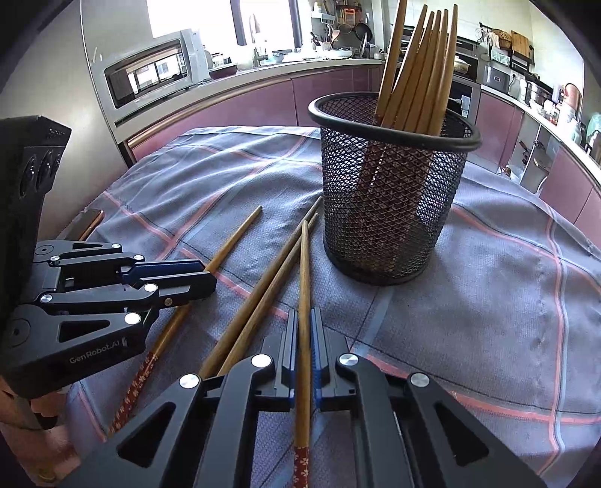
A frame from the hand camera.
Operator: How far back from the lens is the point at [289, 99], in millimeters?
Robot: It's about 821 mm away.
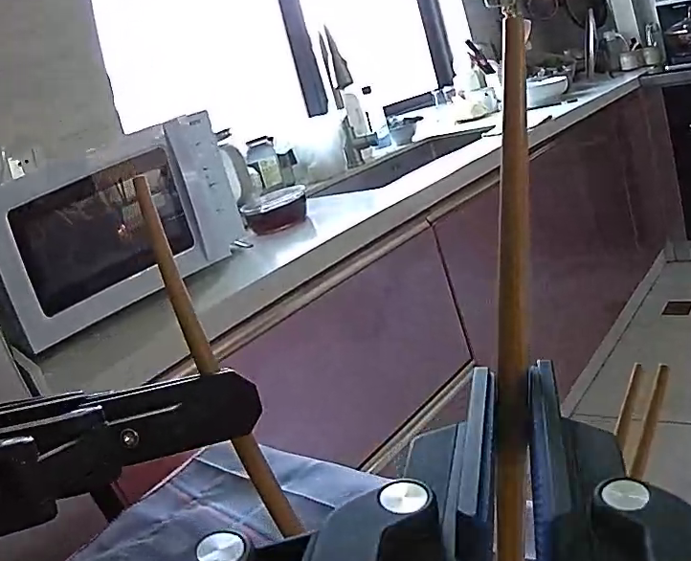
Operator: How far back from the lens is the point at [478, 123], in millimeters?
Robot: It's about 1786 mm away.
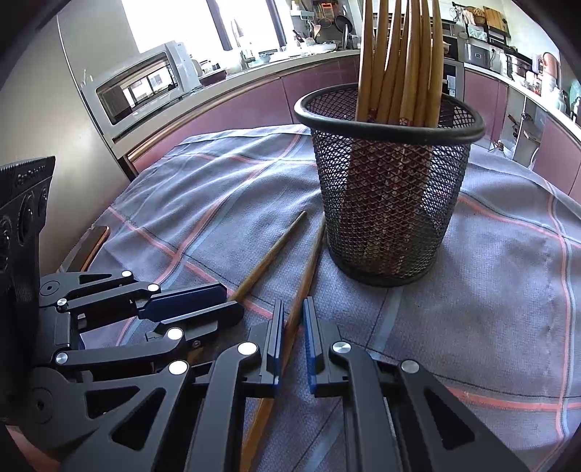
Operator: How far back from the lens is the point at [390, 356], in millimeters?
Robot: It's about 99 mm away.
